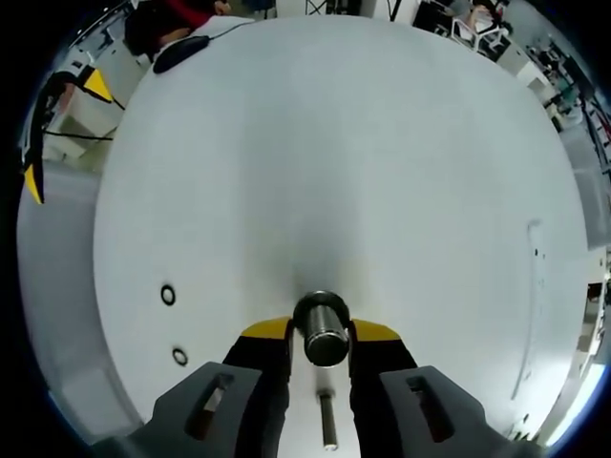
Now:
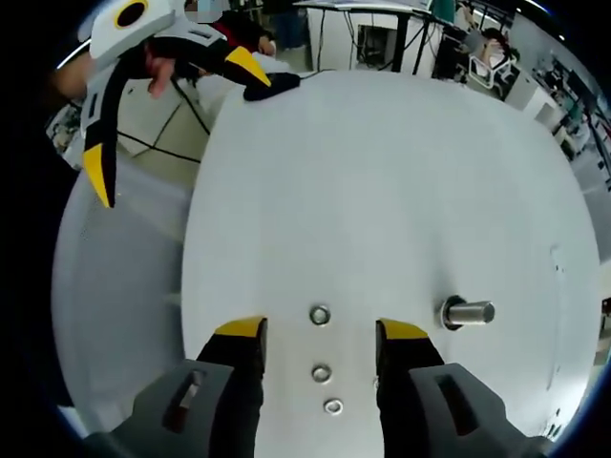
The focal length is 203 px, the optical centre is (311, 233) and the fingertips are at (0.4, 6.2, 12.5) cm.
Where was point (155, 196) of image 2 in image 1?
[73, 192]
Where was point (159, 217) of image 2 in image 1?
[78, 211]
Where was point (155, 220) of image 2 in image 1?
[74, 215]
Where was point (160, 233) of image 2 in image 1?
[79, 225]
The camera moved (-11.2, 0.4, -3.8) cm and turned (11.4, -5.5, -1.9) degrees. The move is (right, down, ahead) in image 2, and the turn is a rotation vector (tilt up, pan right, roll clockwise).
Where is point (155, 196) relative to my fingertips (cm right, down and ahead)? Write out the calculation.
Same point in image 1: (73, 192)
Lens distortion: too large to triangulate
Estimated depth ≈ 19.5 cm
Right of the camera ≈ -19.6 cm
Down from the camera ≈ -4.7 cm
Offset = (right, down, depth) − fingertips = (-19.6, -4.7, 19.5) − (0.4, 6.2, 12.5) = (-20.0, -10.9, 7.0) cm
Between the fingers? no
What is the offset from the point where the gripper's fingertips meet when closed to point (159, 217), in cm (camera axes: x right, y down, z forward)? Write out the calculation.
Same point in image 1: (78, 211)
Lens distortion: too large to triangulate
Estimated depth ≈ 20.1 cm
Right of the camera ≈ -18.9 cm
Down from the camera ≈ -2.1 cm
Offset = (right, down, depth) − fingertips = (-18.9, -2.1, 20.1) − (0.4, 6.2, 12.5) = (-19.3, -8.3, 7.6) cm
Between the fingers? no
